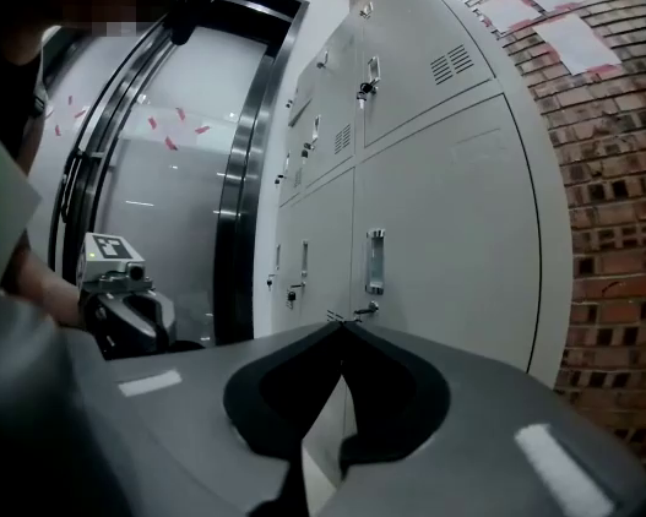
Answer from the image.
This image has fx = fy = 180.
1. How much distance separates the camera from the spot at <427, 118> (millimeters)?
Around 205 millimeters.
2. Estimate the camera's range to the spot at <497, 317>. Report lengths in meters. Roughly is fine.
Looks like 0.14 meters.
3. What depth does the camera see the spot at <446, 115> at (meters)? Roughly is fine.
The camera is 0.18 meters from the spot at <446, 115>.
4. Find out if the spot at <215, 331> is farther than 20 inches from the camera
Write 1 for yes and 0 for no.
1
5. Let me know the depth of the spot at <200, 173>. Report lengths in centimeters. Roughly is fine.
Approximately 88 centimeters.
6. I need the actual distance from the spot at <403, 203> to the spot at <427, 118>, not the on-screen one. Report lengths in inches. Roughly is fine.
Estimated: 6 inches.
